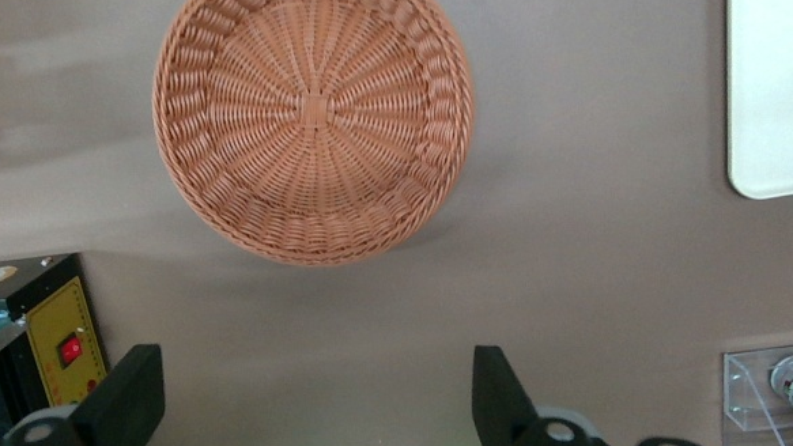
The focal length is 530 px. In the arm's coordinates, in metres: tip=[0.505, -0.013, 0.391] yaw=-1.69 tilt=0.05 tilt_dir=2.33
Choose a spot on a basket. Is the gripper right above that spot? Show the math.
Basket: pixel (313, 102)
Going straight down, the gripper lands at: (358, 161)
Gap right in the picture: about -0.043 m
Gap up in the picture: about 0.059 m
Picture right, in the arm's axes = (cos(yaw), sin(yaw)) = (cos(-1.69), sin(-1.69)) = (-0.119, -0.993)
Picture up, in the arm's axes = (-sin(yaw), cos(yaw)) = (0.993, -0.119)
Move = gap right * picture right + gap up * picture up = -0.043 * (-0.119, -0.993) + 0.059 * (0.993, -0.119) = (0.064, 0.036) m
Target = tip + move = (0.505, -0.013) + (0.064, 0.036) = (0.569, 0.023) m
Length of the move = sqrt(0.064^2 + 0.036^2) = 0.073 m
Lined up (within 0.02 m)? 0.073 >= 0.02, so no
